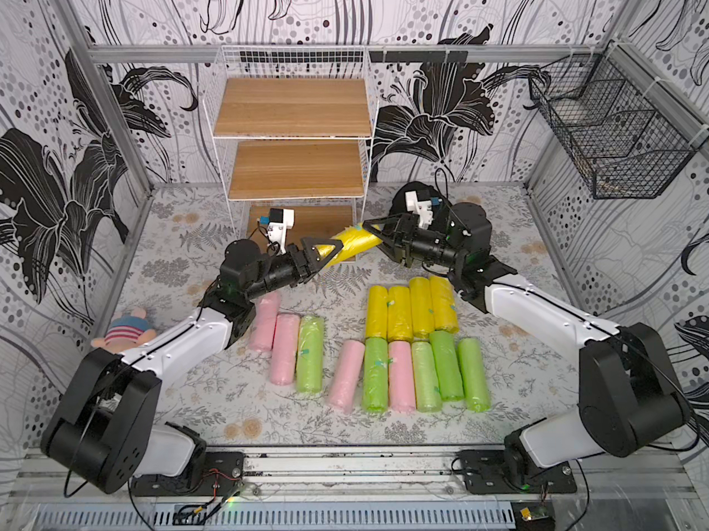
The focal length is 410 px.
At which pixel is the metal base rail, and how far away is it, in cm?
(399, 489), 74.2 cm
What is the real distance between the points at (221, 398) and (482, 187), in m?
0.930
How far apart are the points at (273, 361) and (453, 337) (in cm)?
40.7
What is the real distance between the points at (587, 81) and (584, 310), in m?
0.562
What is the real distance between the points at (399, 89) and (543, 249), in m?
0.577
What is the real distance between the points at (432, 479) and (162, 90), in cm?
104.8
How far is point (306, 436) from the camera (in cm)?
80.1
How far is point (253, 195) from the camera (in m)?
0.882
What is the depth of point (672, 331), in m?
0.779
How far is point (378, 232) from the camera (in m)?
0.754
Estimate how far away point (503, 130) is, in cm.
113.5
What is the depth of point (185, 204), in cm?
119.4
